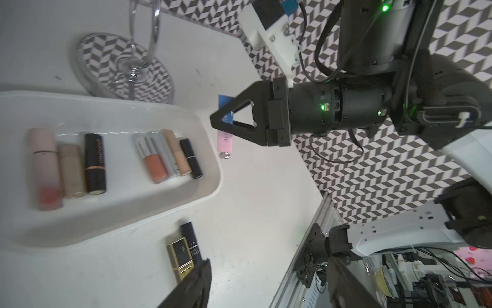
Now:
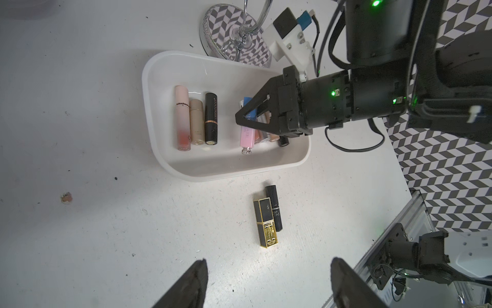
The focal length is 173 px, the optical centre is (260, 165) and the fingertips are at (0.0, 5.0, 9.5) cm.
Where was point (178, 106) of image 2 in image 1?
[36, 155]
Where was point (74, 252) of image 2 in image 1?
out of view
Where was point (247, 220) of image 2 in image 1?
[160, 270]
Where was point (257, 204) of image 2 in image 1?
[170, 249]
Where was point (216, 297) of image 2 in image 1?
out of view
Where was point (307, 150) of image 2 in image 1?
[218, 180]
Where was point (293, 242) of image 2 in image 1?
[220, 275]
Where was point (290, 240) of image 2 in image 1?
[216, 274]
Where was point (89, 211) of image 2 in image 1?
out of view
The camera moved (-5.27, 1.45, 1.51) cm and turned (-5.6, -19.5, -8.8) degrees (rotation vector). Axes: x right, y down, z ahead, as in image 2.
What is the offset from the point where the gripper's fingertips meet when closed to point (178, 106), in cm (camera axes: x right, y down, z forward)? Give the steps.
In image 1: (36, 155)
Lens distortion: small
Without the rotation = (36, 155) rotated by (5.6, 19.5, 8.8) degrees = (150, 121)
Disparity in x = 150 − 178 = -28 px
Pixels from centre = 150 − 260 = -110 px
Depth = (focal length × move right − pixels from centre × move ahead) ÷ disparity = (173 × (-5.27) − (-110) × 1.51) ÷ (-28) = (-911.71 − (-166.1)) ÷ (-28) = -745.61 ÷ (-28) = 26.6 cm
Right of the camera ≈ -12.8 cm
Down from the camera ≈ -8.5 cm
From the fingertips = (right, down, depth) − fingertips = (-12.8, -8.5, 26.6) − (0.0, 5.0, 9.5) = (-12.8, -13.5, 17.1) cm
Would the fingertips close on that exact spot? no
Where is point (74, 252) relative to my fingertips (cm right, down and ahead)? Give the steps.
In image 1: out of view, so can't triangulate
Estimated depth ≈ 19.6 cm
Right of the camera ≈ -21.4 cm
Down from the camera ≈ 9.2 cm
From the fingertips = (right, down, depth) − fingertips = (-21.4, 9.2, 19.6) − (0.0, 5.0, 9.5) = (-21.4, 4.2, 10.1) cm
Would the fingertips close on that exact spot? no
